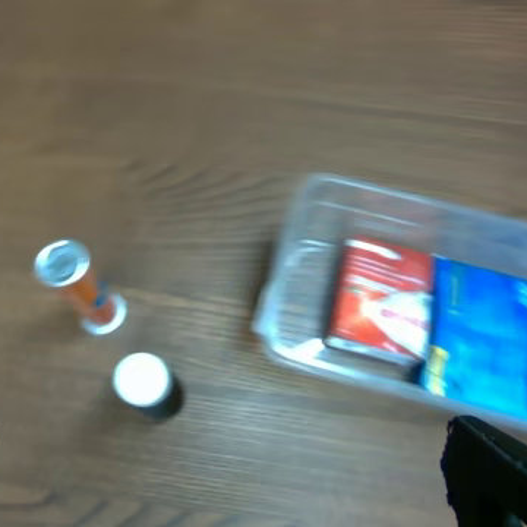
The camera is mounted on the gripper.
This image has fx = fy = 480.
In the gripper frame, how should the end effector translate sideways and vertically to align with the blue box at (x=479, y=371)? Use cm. 19.5 cm to the right, 15.2 cm down
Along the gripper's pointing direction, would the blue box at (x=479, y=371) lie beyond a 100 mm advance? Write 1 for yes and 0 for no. 1
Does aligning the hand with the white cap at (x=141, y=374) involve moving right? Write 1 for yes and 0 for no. 0
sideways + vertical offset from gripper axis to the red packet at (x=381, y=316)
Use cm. 12.6 cm to the right, 12.3 cm down
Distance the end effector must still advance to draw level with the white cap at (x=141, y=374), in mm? about 144 mm
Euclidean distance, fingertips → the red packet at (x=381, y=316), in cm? about 29.6 cm
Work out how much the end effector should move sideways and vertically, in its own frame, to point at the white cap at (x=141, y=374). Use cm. 4.2 cm to the left, 10.2 cm down
